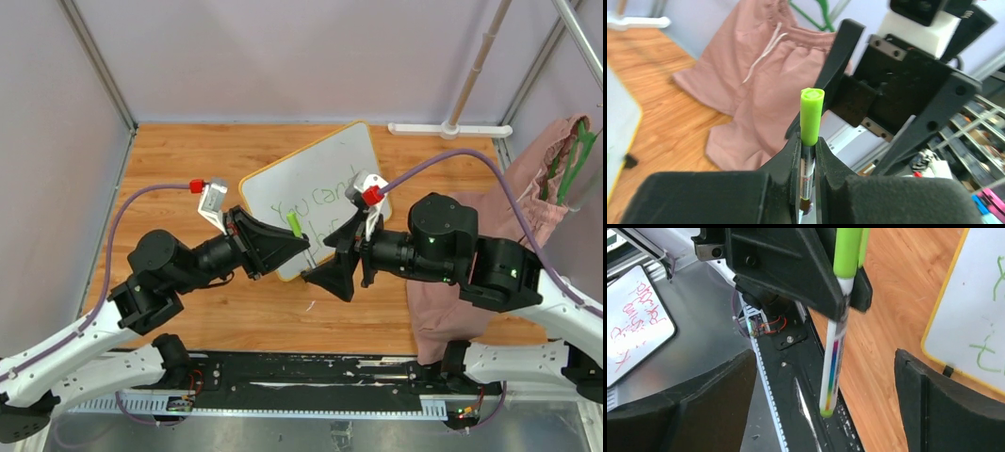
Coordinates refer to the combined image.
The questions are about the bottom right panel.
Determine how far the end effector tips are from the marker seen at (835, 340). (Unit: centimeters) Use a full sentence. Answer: The straight-line distance between the gripper tips and the marker seen at (835, 340) is 1.0 centimeters.
